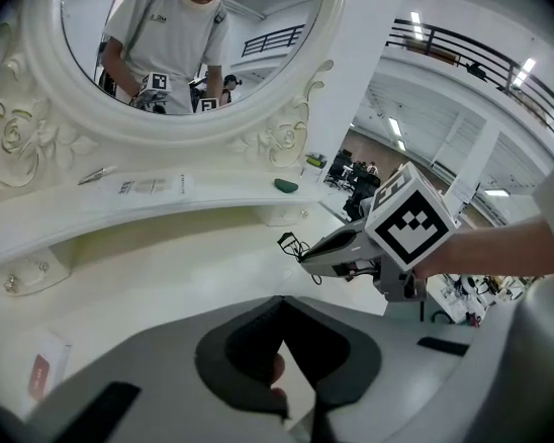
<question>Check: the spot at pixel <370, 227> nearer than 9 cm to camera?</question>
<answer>no</answer>
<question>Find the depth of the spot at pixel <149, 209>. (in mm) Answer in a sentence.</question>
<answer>The distance between the lens and the spot at pixel <149, 209> is 157 mm.</answer>
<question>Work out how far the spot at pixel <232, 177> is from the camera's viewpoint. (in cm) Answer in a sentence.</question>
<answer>From the viewpoint of this photo, the spot at pixel <232, 177> is 29.8 cm away.</answer>
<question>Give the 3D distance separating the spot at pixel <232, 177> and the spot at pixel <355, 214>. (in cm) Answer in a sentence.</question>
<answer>The spot at pixel <232, 177> and the spot at pixel <355, 214> are 267.9 cm apart.</answer>
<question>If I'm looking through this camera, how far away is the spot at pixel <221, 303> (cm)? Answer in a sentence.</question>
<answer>In this image, the depth of the spot at pixel <221, 303> is roughly 19.0 cm.</answer>
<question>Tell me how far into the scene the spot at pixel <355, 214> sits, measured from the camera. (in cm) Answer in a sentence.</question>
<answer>The distance between the lens and the spot at pixel <355, 214> is 253.0 cm.</answer>
